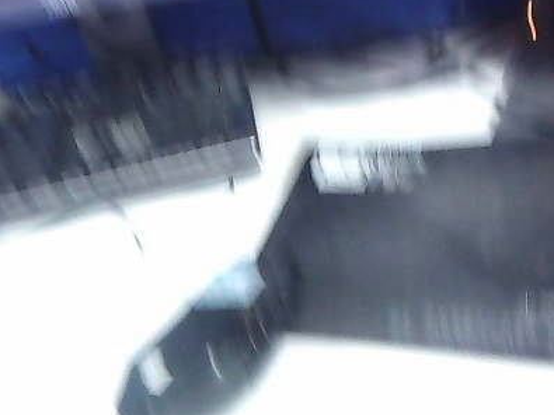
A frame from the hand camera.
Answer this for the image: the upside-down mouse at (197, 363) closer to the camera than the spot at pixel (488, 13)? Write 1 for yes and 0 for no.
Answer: 1
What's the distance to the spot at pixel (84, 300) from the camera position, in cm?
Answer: 38.6
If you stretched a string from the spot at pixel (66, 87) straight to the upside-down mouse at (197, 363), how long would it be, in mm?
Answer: 332
